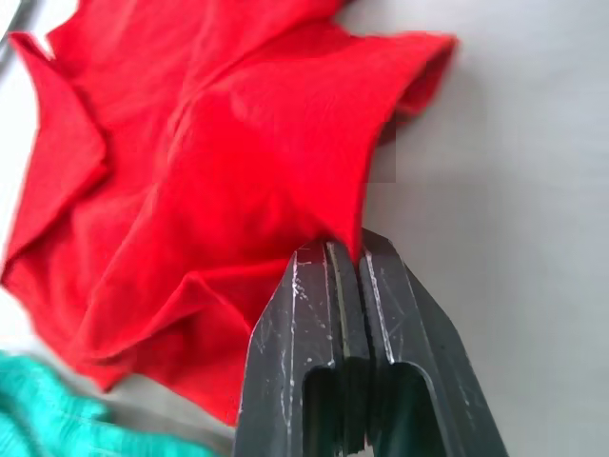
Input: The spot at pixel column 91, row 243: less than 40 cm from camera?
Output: yes
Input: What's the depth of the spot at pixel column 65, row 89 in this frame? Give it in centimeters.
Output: 21.3 cm
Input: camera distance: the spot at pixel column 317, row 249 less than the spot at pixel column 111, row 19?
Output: yes
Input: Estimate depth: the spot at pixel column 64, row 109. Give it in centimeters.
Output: 21.2 cm
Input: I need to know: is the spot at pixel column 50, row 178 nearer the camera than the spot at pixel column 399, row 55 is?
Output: no
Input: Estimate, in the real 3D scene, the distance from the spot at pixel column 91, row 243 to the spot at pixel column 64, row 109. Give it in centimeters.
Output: 9.5 cm
